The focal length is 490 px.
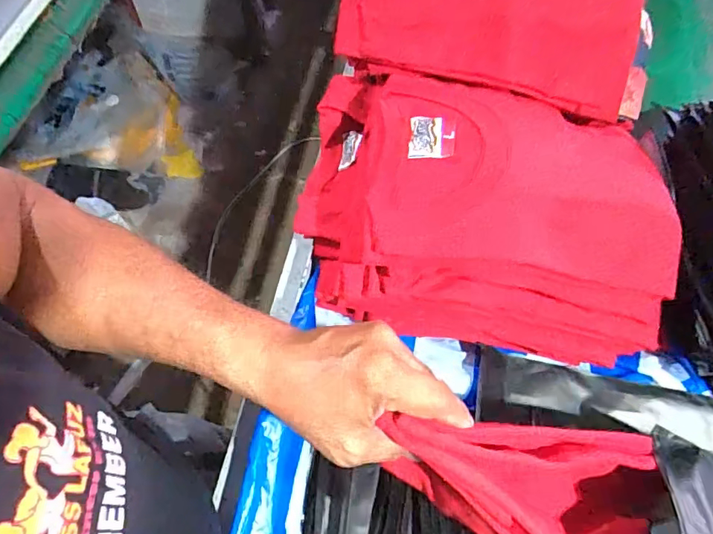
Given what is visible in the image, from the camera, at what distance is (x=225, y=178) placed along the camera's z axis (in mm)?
1767

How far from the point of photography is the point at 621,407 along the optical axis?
1.503 feet

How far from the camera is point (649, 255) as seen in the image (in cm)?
42.0

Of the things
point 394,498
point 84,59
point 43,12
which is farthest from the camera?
point 84,59

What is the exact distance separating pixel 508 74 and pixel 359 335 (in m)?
0.315

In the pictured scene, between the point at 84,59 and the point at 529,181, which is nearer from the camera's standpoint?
the point at 529,181

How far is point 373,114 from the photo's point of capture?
493 millimetres

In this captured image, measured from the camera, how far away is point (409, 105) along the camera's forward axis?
45.6 cm

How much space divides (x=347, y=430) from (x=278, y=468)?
0.559 feet

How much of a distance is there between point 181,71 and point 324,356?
1.957 metres

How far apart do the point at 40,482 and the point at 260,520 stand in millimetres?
248

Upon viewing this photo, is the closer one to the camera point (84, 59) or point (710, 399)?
point (710, 399)

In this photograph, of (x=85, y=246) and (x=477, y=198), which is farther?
(x=477, y=198)

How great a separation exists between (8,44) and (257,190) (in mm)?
957

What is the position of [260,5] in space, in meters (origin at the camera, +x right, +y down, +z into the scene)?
(-0.369, -1.002, 1.882)

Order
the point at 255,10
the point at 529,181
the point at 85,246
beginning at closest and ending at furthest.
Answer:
the point at 85,246 → the point at 529,181 → the point at 255,10

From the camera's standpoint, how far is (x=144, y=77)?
1.611 metres

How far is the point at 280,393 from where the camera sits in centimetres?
30.6

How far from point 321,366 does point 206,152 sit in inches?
62.27

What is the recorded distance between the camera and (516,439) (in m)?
0.335

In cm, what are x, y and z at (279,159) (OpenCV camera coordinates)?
(-28.1, -39.2, 179.1)

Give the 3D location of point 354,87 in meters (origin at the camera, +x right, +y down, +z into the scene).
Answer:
(-0.002, -0.202, 0.552)

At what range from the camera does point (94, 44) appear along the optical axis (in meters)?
1.566
